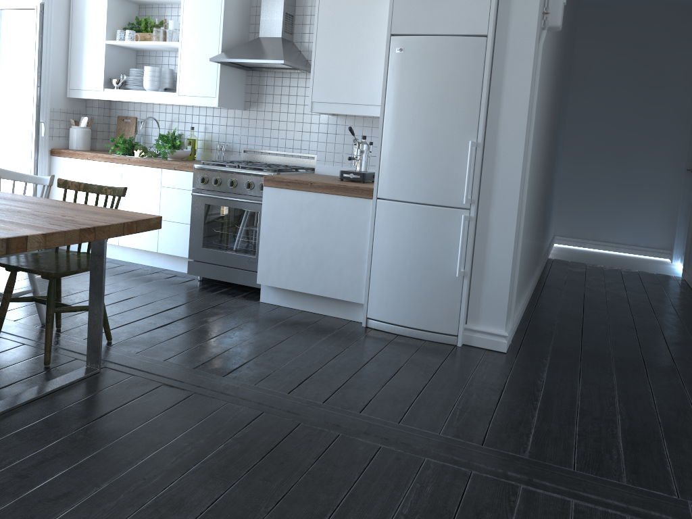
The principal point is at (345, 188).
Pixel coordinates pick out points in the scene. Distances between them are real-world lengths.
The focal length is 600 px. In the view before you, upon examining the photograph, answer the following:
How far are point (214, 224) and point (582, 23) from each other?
18.8 ft

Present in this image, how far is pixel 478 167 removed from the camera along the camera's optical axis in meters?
3.43

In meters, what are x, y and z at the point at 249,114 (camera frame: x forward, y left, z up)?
(4.96, 0.80, 0.62)

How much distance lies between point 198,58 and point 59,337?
2.40 metres

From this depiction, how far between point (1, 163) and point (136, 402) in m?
14.4

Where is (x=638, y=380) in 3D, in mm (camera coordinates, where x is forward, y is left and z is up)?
(3196, -1573, -1033)

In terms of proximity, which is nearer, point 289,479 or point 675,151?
point 289,479

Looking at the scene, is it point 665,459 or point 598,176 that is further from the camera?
point 598,176

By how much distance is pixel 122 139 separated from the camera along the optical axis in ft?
16.2

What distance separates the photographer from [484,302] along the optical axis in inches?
138

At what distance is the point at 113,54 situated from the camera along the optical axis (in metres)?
5.12

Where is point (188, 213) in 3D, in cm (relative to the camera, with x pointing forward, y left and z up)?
(463, 123, -19)

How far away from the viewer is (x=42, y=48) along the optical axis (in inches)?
190

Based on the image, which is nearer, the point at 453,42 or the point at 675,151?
the point at 453,42

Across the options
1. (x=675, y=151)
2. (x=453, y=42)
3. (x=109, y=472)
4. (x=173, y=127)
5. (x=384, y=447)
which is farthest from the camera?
(x=675, y=151)

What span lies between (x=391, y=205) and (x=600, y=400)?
4.98 ft

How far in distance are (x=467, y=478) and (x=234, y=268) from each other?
2.57 m

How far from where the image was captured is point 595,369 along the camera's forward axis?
3319 millimetres

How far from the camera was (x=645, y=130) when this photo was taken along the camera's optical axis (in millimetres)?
7444

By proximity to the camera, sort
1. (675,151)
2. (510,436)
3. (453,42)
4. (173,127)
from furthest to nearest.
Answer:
(675,151), (173,127), (453,42), (510,436)

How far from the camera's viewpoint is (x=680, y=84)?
23.9ft

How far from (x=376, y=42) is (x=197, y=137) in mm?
1989

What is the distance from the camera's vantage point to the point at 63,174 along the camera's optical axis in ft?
16.7
